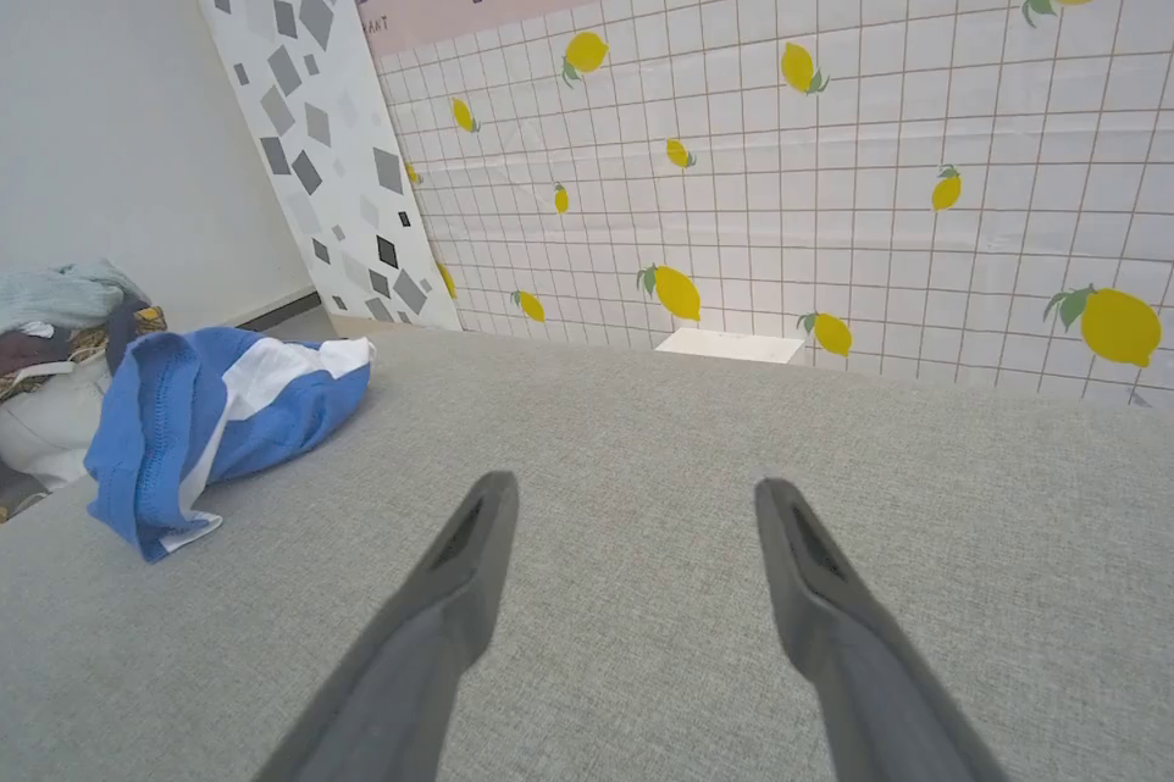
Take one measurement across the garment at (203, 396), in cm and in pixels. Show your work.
Actual span: about 9.7 cm
Edges: (153, 334), (261, 468)
Apparent span = sqrt((261 - 153)^2 + (468 - 334)^2) = 172 px
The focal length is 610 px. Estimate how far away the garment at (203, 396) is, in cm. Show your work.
Distance = focal length * actual span / apparent span = 610 * 9.7 / 172 = 34.4 cm
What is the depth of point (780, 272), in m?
0.874
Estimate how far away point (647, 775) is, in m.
0.183
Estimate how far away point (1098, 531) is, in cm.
23.3
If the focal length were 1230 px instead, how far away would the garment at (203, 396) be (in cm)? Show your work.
Distance = focal length * actual span / apparent span = 1230 * 9.7 / 172 = 69.4 cm
